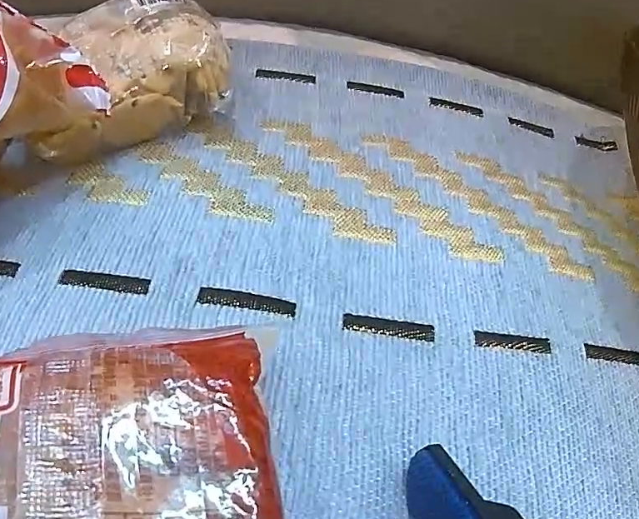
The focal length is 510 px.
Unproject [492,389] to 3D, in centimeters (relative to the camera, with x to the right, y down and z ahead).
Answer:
(5.0, 3.5, 13.6)

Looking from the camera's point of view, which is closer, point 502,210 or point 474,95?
point 502,210

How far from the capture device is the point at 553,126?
24.2 cm

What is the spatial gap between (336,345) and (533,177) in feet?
0.44

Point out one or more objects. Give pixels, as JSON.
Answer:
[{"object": "orange-red wrapped bun packet", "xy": [137, 511]}]

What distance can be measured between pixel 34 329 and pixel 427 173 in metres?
0.15

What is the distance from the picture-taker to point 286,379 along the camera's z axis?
0.13 meters

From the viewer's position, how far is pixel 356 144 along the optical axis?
0.20 meters

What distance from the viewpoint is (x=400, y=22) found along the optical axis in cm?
22.3

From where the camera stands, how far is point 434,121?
0.727 feet

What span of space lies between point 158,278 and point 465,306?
0.303 ft

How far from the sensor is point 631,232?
202 millimetres

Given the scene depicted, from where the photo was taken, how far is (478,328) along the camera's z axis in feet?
0.49

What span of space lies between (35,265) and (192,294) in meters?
0.05

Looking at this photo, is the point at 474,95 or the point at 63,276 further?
the point at 474,95

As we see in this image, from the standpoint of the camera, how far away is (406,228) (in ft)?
0.57

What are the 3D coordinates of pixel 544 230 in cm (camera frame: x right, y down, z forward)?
(9.0, -1.3, 19.0)
